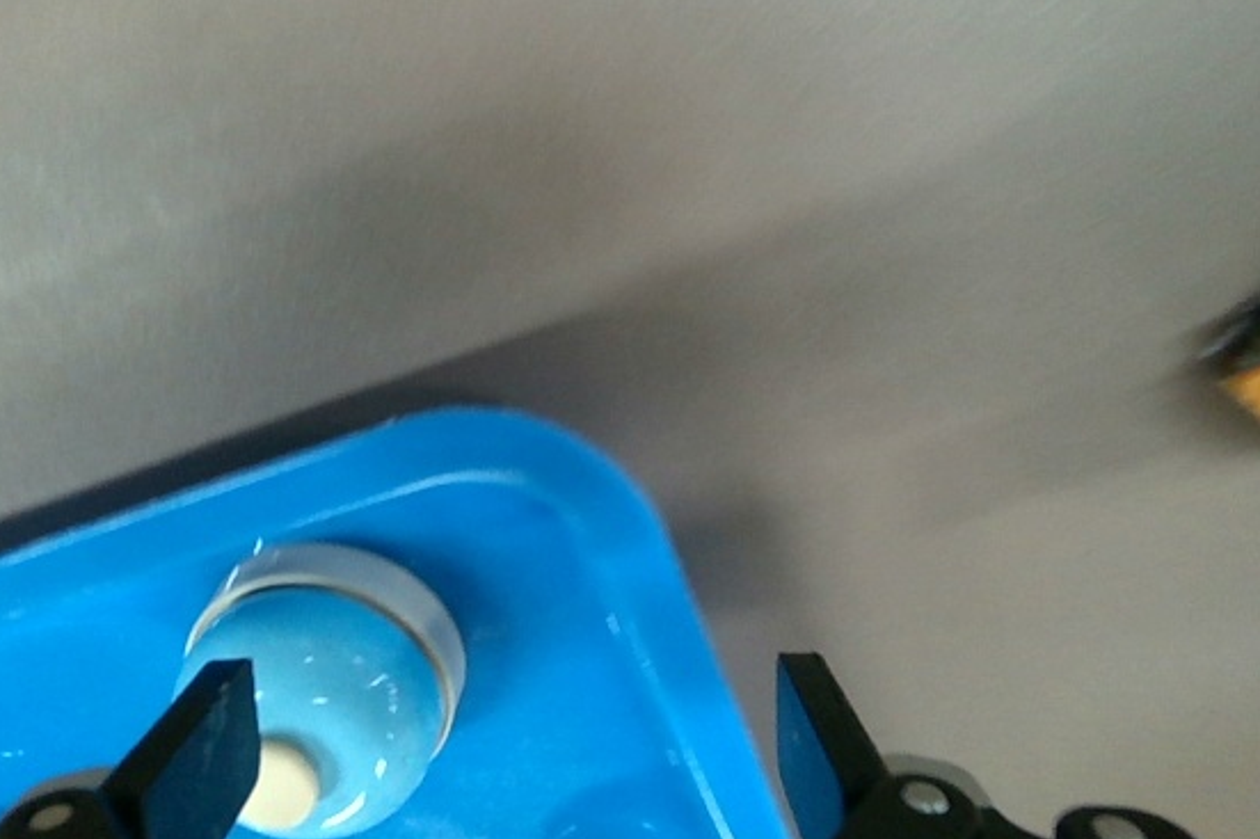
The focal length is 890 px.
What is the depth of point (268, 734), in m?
0.177
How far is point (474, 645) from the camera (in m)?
0.214
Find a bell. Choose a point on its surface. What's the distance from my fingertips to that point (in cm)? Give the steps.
Where the fingertips would meet: pixel (516, 673), depth ≈ 16.4 cm
Bell: pixel (321, 689), depth ≈ 18.0 cm
Ahead = object depth - fingertip depth = 18.0 - 16.4 = 1.6 cm
Right of the fingertips ≈ -4.1 cm
Down from the fingertips ≈ 0.9 cm
Total distance = sqrt(ahead^2 + right^2 + down^2) = sqrt(1.6^2 + (-4.1)^2 + 0.9^2) = 4.5 cm
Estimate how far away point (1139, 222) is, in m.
0.167
